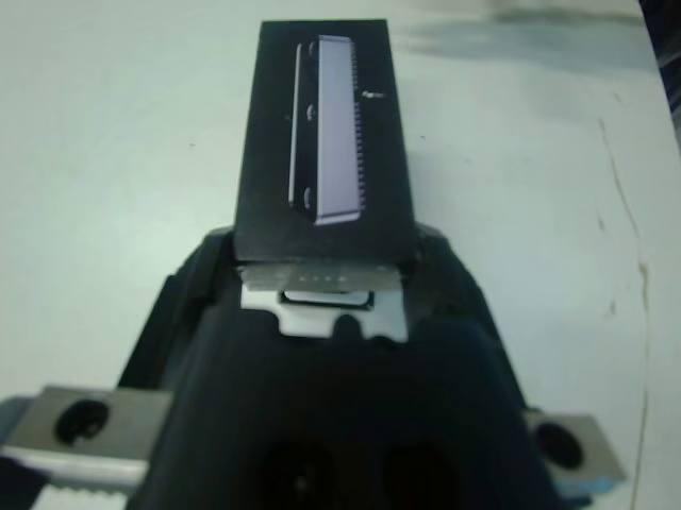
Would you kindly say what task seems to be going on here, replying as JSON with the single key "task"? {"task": "gripping or handling a small black box"}
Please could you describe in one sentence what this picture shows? A slightly blurry view from a gripper shows a small black box with a picture of a comb-like item on it, between dark gripper fingers above a whitish surface with a crack-like line on the right.
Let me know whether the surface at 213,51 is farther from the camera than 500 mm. nope
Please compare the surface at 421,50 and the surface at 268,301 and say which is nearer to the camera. the surface at 268,301
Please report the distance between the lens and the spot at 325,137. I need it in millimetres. 107 mm
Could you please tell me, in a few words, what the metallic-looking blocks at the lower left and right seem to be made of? Silvery metal, possibly aluminium
